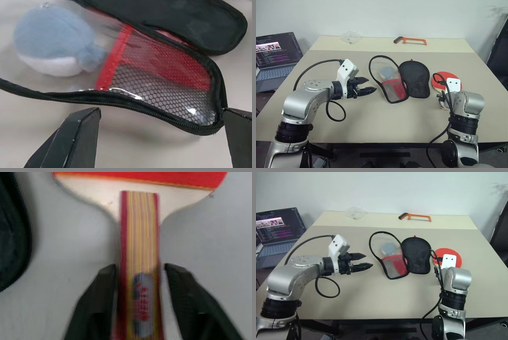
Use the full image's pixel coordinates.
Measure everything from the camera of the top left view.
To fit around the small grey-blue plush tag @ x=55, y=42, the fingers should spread 8.3 centimeters.
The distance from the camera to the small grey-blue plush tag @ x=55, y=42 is 21.4 centimeters.
